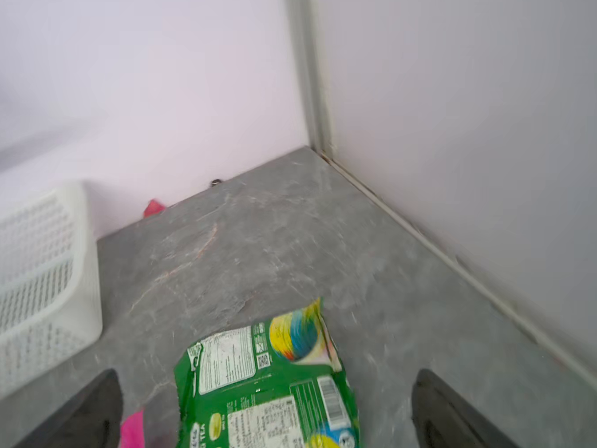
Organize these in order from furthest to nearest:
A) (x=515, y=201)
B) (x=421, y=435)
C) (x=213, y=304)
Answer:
(x=213, y=304) > (x=515, y=201) > (x=421, y=435)

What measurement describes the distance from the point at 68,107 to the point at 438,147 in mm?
502

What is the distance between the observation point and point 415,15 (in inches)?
13.37

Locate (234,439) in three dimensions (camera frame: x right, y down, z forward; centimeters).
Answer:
(-5.3, 16.2, 23.8)

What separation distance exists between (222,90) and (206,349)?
0.377 metres

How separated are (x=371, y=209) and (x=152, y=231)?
0.349 metres

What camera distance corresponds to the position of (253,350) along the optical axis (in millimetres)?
285

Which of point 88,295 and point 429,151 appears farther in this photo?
point 429,151

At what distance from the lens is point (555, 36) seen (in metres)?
0.243

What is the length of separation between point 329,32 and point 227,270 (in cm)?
36.1

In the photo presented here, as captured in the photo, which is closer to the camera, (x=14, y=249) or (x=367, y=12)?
(x=367, y=12)

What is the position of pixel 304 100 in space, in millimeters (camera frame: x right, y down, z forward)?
(8, -212, 553)

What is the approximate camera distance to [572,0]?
22.7cm

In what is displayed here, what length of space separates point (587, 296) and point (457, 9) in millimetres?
259

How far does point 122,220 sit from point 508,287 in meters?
0.558

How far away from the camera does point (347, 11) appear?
0.411 meters

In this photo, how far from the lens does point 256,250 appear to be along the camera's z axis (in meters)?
0.412

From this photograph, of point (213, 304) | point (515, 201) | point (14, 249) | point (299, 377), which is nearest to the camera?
point (299, 377)

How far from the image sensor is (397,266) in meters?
0.366

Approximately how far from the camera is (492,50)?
0.938 feet

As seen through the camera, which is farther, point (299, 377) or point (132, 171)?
point (132, 171)

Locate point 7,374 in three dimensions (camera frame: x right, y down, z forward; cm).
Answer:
(-31.8, 15.4, 29.0)

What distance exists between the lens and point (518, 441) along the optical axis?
0.245 meters
